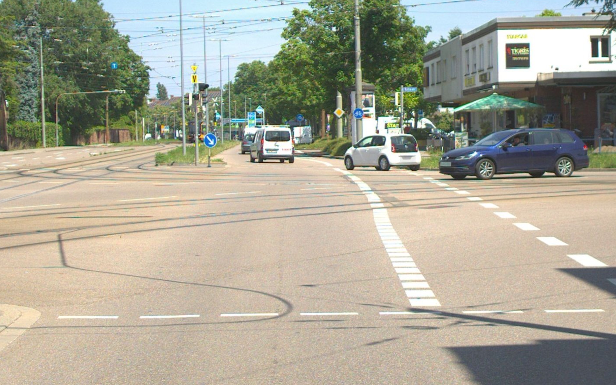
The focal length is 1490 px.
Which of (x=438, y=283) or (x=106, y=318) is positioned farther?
(x=438, y=283)

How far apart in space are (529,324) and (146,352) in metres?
3.10

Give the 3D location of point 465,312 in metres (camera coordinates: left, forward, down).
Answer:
(-1.32, 12.49, 1.00)

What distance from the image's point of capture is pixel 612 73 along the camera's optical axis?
72.4 metres

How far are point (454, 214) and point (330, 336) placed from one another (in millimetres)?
14693

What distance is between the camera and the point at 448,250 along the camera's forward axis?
1861 cm

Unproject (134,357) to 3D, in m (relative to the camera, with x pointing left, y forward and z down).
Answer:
(1.19, 10.31, 1.13)

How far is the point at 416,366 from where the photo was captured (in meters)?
9.67

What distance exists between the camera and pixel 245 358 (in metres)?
10.1

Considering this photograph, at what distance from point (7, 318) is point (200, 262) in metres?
5.36

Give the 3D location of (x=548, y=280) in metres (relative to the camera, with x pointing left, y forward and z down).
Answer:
(-2.40, 14.93, 0.87)

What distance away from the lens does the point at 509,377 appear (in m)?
9.40

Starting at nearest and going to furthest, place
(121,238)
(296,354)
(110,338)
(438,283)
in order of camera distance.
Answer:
(296,354) < (110,338) < (438,283) < (121,238)

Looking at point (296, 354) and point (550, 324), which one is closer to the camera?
point (296, 354)

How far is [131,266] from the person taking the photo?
16807 mm

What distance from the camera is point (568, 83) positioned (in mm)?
76745

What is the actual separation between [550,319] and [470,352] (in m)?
1.78

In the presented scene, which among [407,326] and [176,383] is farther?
[407,326]

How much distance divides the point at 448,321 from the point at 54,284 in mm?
4714

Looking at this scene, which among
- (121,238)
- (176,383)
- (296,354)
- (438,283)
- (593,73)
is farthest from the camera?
(593,73)

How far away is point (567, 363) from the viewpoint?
9925mm

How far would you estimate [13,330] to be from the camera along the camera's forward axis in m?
11.5

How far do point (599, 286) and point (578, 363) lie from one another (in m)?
4.46
